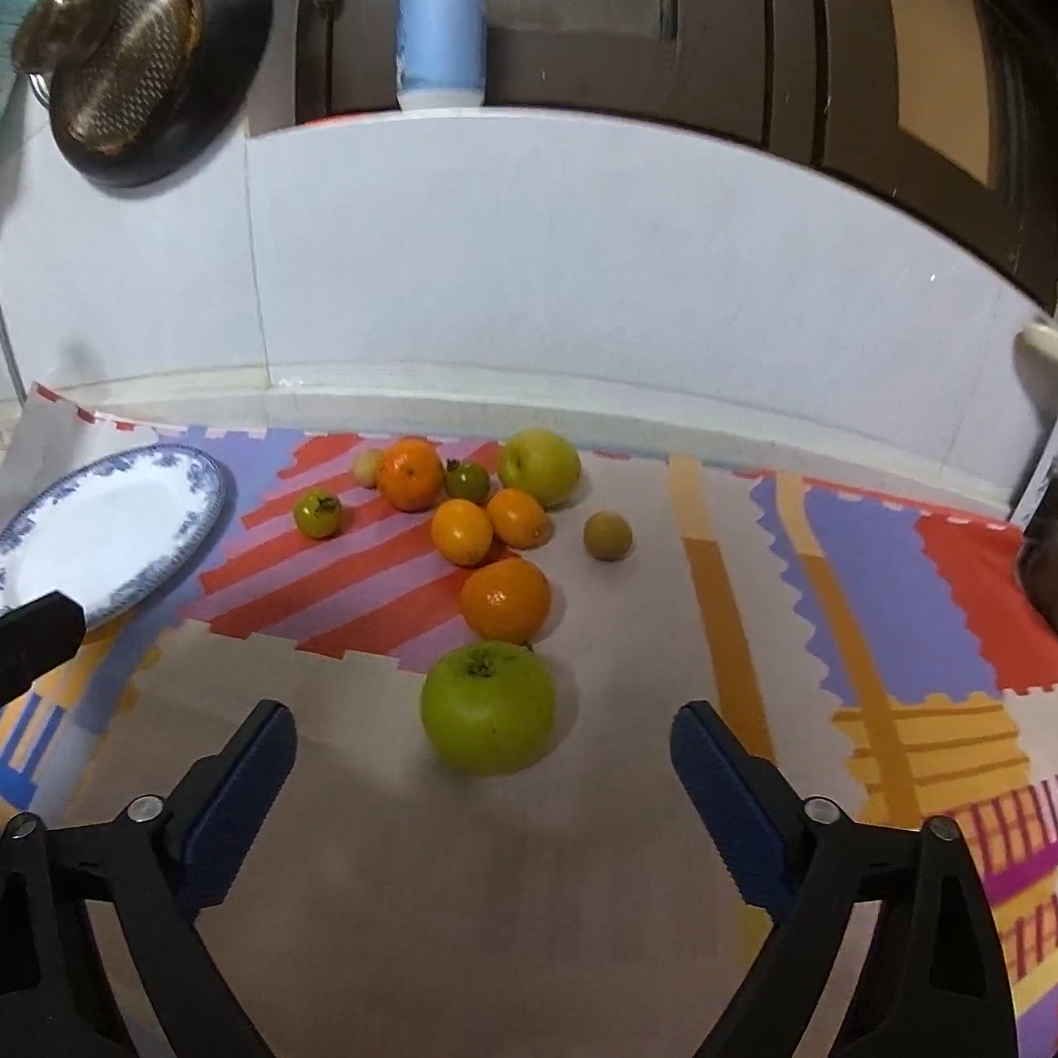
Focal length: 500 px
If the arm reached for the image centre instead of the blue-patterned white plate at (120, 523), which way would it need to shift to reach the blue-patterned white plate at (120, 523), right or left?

left

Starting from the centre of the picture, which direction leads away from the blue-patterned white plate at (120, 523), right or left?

right

